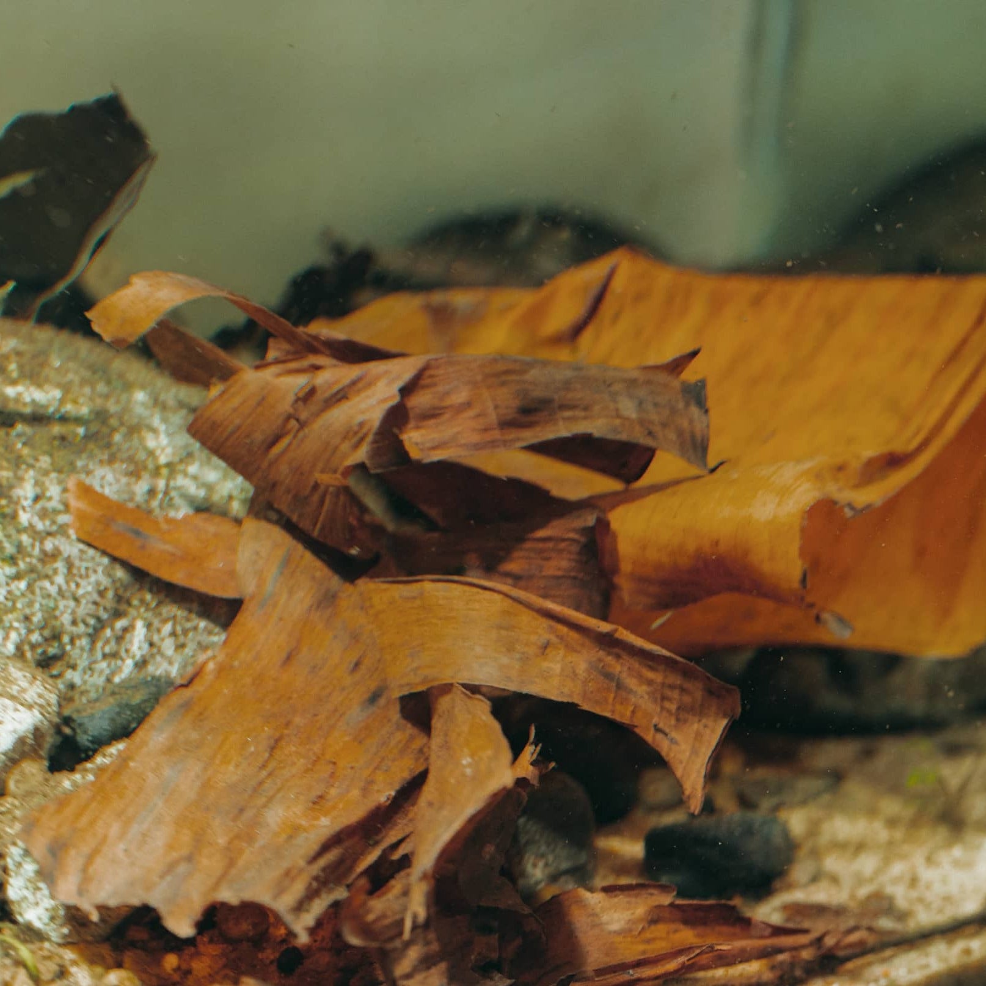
* **d(the orange leaf at 335,732, the dark pebble at 719,855):** 8.6 centimeters
* **viewer distance to the dark pebble at 719,855:** 24.2 centimeters
* **the dark pebble at 719,855 len:** 3.1 centimeters
